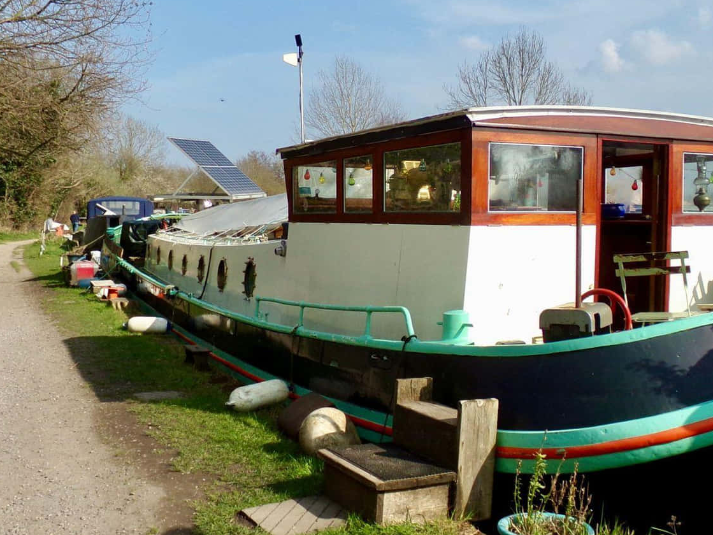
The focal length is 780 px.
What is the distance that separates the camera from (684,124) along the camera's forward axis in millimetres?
6146

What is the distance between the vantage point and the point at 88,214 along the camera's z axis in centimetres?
2847

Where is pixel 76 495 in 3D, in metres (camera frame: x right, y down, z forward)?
(-2.01, 1.64, 5.88)

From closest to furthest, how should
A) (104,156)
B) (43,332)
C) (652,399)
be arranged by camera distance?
(652,399) < (43,332) < (104,156)

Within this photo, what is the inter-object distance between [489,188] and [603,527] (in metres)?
2.71

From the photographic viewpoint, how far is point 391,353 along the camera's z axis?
6115mm

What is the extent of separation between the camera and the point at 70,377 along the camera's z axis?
10195mm

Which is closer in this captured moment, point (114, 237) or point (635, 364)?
point (635, 364)

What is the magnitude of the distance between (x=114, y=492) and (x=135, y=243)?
13010mm

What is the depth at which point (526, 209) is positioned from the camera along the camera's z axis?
5.76 meters

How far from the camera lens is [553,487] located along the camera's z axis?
3.98 m

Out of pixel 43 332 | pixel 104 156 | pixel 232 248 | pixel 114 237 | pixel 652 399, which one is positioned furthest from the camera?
pixel 104 156

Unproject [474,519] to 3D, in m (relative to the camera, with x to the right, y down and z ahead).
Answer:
(0.78, 1.65, 5.11)

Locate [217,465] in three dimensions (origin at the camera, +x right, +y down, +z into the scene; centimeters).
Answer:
(-110, 159, 643)

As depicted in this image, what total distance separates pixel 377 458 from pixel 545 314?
4.89 ft

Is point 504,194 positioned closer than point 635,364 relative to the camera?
No

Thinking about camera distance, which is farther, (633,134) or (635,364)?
(633,134)

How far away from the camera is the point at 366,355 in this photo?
21.3 feet

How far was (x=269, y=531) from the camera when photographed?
4.95 metres

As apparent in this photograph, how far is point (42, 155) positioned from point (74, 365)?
747 cm

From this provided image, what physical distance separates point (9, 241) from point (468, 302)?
37.5 meters

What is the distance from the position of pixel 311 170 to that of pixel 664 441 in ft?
15.4

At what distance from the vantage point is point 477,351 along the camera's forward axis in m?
5.19
